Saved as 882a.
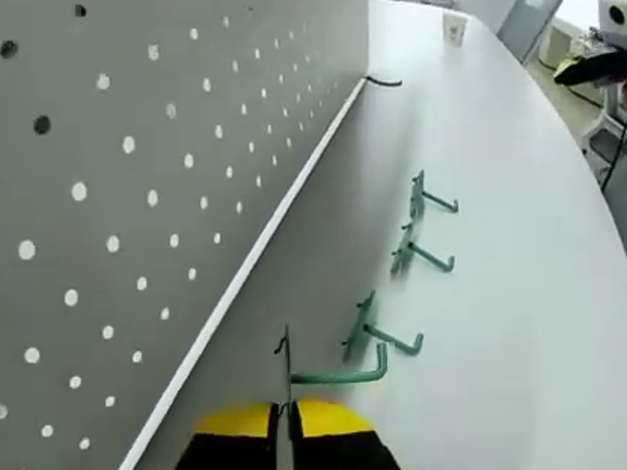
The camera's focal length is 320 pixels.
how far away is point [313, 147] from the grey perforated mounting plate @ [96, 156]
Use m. Approx. 0.224 m
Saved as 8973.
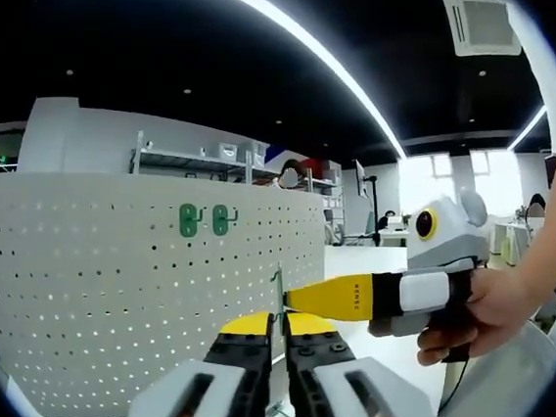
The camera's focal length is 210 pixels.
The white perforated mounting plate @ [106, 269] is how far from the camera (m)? Approx. 0.171 m
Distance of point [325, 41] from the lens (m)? Approx. 1.703 m
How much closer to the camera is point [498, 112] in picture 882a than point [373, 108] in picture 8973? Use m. 2.225 m
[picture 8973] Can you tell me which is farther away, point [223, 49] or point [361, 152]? Point [361, 152]
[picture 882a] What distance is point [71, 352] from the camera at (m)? Approx. 0.085 m
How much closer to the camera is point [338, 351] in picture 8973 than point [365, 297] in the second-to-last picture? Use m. 0.136 m
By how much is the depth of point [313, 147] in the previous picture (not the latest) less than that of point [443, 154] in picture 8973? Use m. 4.018 m
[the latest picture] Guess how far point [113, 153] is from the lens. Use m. Approx. 1.918 m
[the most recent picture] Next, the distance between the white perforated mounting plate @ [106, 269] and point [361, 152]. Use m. Approx. 5.573 m
